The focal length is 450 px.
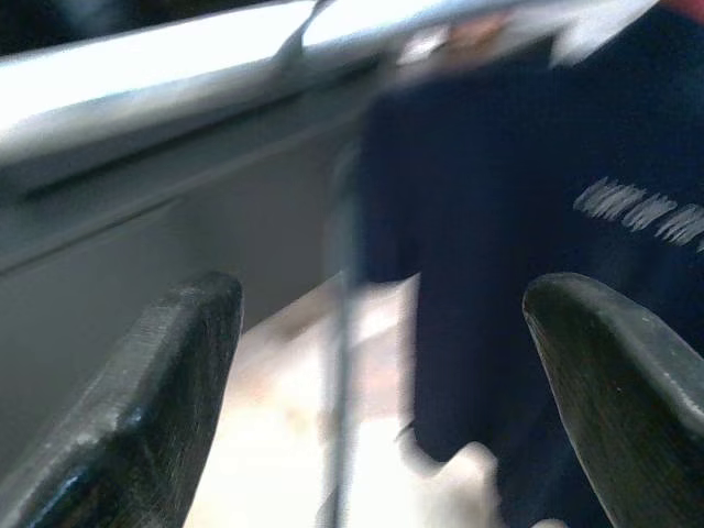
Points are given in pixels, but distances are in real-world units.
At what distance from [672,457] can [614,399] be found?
0.039ft

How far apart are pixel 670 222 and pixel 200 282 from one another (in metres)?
0.299

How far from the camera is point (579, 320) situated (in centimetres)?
7.9

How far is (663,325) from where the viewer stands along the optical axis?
0.070 meters

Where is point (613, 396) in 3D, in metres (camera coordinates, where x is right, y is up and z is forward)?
(0.041, -0.021, 0.071)

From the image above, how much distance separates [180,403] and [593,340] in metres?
0.066

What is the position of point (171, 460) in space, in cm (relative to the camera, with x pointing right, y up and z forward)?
(-2.6, -2.8, 6.3)

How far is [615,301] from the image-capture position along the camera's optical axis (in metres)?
0.077

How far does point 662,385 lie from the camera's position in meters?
0.061

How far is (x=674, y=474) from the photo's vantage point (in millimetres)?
59

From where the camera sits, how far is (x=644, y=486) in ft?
0.210

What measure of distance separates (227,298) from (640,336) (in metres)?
0.070

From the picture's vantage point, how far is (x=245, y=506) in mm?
806

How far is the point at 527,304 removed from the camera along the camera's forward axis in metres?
0.103

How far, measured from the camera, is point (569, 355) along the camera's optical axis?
83 millimetres

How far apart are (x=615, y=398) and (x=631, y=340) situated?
0.010 metres

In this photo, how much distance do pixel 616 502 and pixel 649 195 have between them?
0.880 ft

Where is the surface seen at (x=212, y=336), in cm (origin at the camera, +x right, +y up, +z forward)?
(-2.5, -1.2, 7.6)
